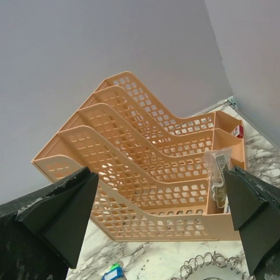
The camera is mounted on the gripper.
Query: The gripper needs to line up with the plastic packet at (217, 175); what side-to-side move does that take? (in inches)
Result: 3.8 in right.
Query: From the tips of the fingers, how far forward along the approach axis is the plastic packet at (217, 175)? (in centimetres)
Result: 14.8 cm.
